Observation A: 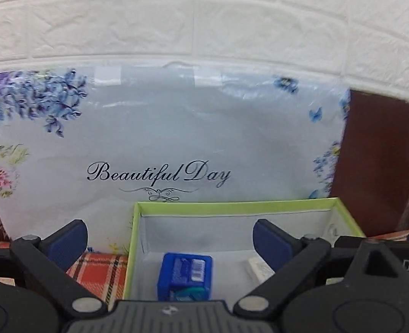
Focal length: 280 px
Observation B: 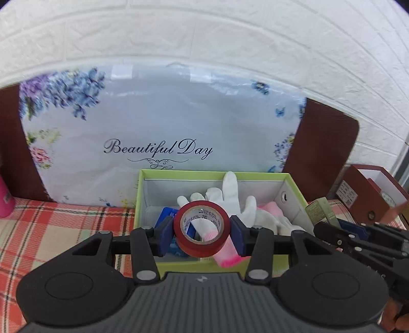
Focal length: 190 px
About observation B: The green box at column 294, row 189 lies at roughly 33.1 centimetres from the camera.
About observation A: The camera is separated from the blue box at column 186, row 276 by 29.2 centimetres.
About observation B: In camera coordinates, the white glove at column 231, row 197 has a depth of 29.5 centimetres.
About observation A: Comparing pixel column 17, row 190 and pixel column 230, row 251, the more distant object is pixel column 230, row 251.
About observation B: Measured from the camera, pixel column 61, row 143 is 24.7 centimetres away.
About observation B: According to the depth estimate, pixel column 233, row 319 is 4.0 centimetres from the camera.
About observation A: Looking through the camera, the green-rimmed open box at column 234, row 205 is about 35.8 centimetres away.
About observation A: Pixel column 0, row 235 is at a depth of 35.7 centimetres.
